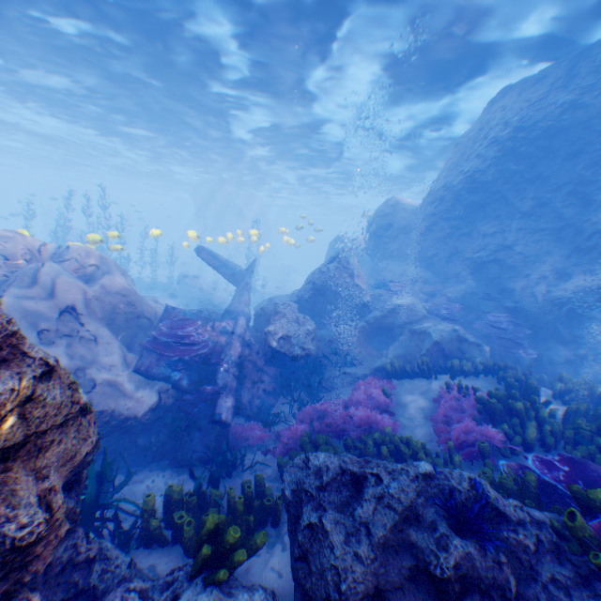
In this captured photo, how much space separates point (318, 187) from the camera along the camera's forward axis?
36.4 m

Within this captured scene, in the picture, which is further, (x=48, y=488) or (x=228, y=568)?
(x=228, y=568)

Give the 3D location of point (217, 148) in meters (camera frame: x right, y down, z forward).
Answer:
(-7.19, -13.13, 26.02)

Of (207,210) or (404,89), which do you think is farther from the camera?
(207,210)

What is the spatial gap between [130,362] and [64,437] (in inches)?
243

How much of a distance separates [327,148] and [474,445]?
2249 centimetres

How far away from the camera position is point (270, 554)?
3971 mm

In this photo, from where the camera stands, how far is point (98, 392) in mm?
6594

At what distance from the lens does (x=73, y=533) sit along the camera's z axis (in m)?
3.23

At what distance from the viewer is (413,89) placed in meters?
14.0

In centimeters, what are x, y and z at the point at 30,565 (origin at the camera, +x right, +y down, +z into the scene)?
(-211, 208, 235)

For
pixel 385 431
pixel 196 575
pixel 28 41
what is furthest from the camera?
pixel 28 41

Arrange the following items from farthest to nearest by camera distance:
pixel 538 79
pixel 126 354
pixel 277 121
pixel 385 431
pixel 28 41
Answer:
pixel 277 121 → pixel 28 41 → pixel 538 79 → pixel 126 354 → pixel 385 431

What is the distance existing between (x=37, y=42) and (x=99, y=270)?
43.1 feet

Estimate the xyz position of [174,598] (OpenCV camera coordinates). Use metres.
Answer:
(-1.23, 2.91, 2.93)

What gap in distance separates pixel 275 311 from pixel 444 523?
9484mm

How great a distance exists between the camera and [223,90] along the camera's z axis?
52.5ft

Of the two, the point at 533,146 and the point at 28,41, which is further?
the point at 28,41

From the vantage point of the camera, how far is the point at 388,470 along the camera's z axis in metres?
3.33

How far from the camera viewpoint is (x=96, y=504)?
4.14 m

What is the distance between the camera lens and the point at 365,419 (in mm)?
7184

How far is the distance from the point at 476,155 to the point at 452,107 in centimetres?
393

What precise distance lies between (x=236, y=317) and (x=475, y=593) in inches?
378
